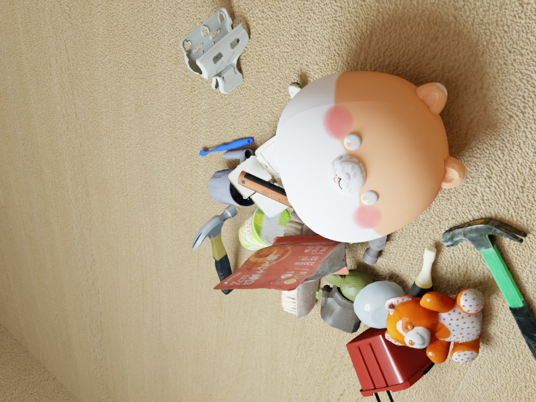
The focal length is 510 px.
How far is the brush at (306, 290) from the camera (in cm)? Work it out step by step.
Opposite edges: (300, 219), (296, 317)
True size across the view ≈ 21.3 cm
Size in pixels = sqrt((300 - 296)^2 + (317 - 219)^2) = 98 px
Depth = focal length * true size / size in pixels = 510 * 21.3 / 98 = 110.8 cm
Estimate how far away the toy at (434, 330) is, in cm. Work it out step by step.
Opposite edges: (386, 326), (482, 326)
True size across the view ≈ 17.1 cm
Size in pixels = 482 - 386 = 96 px
Depth = focal length * true size / size in pixels = 510 * 17.1 / 96 = 90.8 cm
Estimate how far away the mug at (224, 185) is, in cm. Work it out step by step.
Opposite edges: (231, 150), (231, 205)
True size across the view ≈ 12.2 cm
Size in pixels = 205 - 150 = 55 px
Depth = focal length * true size / size in pixels = 510 * 12.2 / 55 = 113.1 cm
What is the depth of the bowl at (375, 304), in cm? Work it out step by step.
Opposite edges: (387, 280), (364, 323)
True size across the view ≈ 9.6 cm
Size in pixels = sqrt((387 - 364)^2 + (323 - 280)^2) = 49 px
Depth = focal length * true size / size in pixels = 510 * 9.6 / 49 = 99.9 cm
